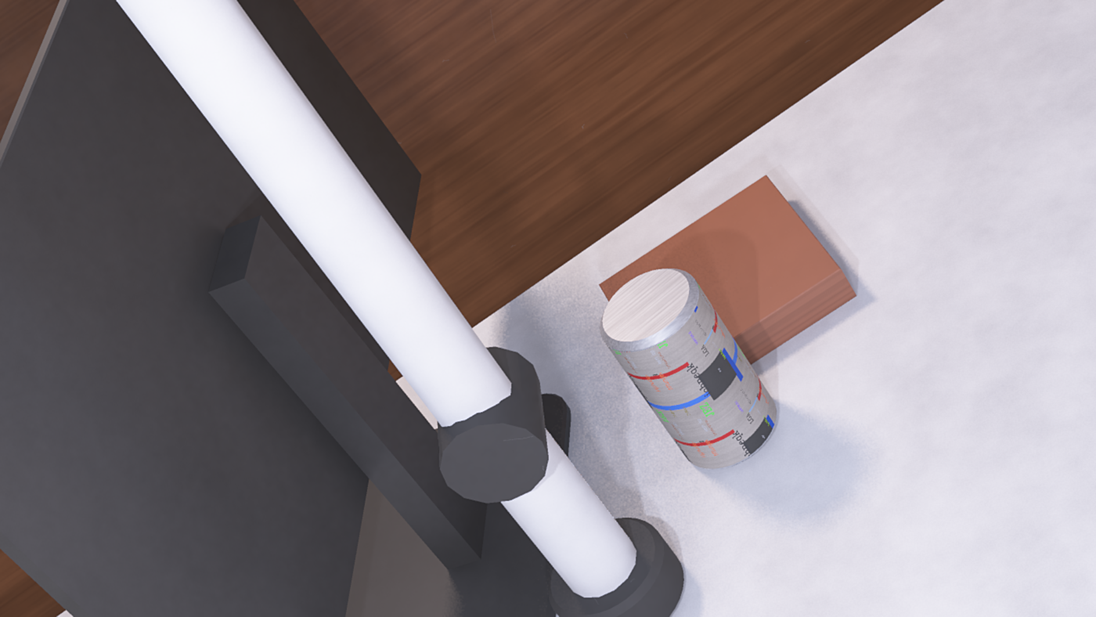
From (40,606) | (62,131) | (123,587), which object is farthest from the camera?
(40,606)

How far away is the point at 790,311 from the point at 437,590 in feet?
0.950

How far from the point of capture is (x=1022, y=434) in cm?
115.9

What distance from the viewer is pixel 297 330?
1.178 meters

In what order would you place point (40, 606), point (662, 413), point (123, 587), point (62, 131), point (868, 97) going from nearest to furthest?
1. point (123, 587)
2. point (62, 131)
3. point (662, 413)
4. point (868, 97)
5. point (40, 606)

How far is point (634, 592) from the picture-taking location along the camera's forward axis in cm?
117.5

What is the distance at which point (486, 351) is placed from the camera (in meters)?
1.092

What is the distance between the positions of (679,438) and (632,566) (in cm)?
9.8

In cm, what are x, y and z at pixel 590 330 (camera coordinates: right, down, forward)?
(3.0, 1.6, 142.1)

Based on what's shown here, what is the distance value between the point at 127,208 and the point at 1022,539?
20.56 inches

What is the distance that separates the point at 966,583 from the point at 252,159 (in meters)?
0.452

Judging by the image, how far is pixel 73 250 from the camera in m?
1.047

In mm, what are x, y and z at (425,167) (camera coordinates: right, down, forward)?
(-100, -115, 1646)

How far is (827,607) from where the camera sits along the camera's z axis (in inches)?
44.96

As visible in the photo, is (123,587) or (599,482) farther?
(599,482)

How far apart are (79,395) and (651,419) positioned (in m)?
0.437

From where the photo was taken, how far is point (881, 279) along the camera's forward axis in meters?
1.308

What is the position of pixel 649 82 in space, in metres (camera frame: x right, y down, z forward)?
(0.084, -0.187, 1.674)

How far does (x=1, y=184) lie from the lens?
39.75 inches

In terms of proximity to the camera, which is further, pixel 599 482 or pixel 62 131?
pixel 599 482

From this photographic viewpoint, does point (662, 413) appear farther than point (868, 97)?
No

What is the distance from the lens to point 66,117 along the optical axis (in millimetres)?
1080

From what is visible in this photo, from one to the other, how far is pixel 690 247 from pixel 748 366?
0.536 feet
